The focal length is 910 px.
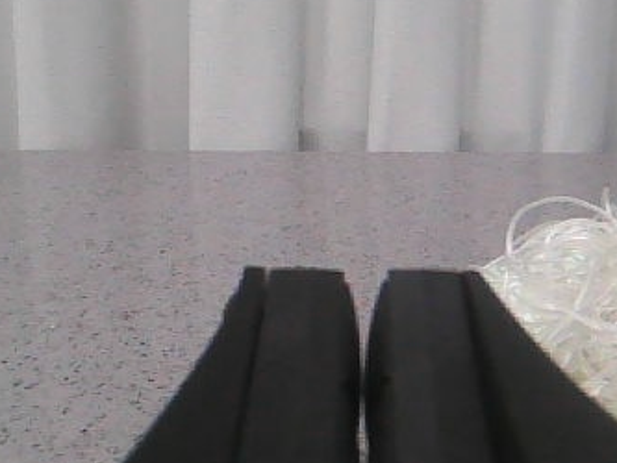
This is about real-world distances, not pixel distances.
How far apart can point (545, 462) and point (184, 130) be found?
687 millimetres

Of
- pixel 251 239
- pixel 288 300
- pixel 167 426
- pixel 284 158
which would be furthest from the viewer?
pixel 284 158

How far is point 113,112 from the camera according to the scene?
0.74 metres

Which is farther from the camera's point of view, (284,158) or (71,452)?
(284,158)

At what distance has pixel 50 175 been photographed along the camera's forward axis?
2.166 feet

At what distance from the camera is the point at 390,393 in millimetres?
93

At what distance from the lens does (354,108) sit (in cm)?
73.5

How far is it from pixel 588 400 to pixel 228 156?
63.5 centimetres

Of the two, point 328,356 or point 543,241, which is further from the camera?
point 543,241

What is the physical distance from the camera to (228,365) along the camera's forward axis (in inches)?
3.71

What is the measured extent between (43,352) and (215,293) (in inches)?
3.48

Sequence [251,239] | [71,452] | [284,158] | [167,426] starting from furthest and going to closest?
[284,158]
[251,239]
[71,452]
[167,426]

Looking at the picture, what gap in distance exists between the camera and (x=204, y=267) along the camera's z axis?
0.49 m

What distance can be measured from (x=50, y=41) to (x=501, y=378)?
2.209 ft

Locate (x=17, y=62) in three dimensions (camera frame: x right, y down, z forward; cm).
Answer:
(-22.3, -13.1, 70.5)

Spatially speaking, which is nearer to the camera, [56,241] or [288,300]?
[288,300]

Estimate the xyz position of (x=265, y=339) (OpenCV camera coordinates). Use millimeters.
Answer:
(-4, 11, 100)

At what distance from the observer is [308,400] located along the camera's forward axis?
0.09 metres

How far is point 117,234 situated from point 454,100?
0.31m

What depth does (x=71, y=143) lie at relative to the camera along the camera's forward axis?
734mm

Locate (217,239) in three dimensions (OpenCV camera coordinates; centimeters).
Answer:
(-5.2, 0.4, 52.7)

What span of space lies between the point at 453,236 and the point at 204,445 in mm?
458

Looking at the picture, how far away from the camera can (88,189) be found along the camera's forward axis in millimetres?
624
